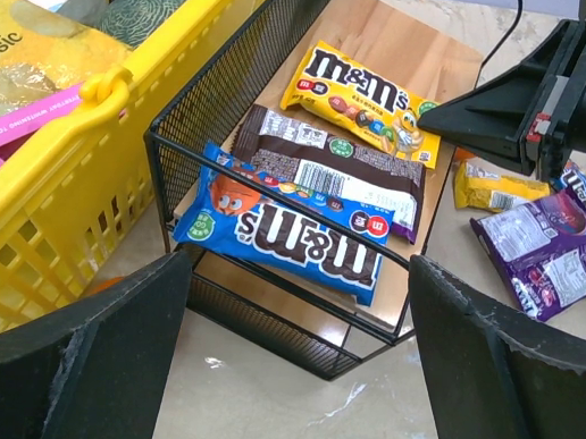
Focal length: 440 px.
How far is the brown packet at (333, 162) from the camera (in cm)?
29.1
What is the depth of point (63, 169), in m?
0.193
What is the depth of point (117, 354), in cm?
9.2
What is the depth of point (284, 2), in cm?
27.8
